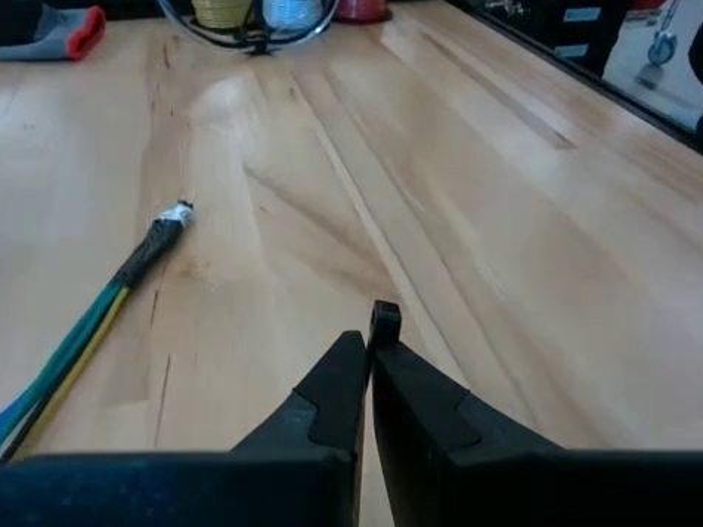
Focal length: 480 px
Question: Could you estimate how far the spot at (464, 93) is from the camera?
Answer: ~0.331 m

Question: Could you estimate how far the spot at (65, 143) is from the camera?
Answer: ~0.264 m

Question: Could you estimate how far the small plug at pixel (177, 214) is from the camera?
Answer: ~0.211 m

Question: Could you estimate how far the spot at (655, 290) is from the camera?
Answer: ~0.195 m

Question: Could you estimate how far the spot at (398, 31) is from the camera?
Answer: ~0.425 m

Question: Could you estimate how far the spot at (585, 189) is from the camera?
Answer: ~0.247 m

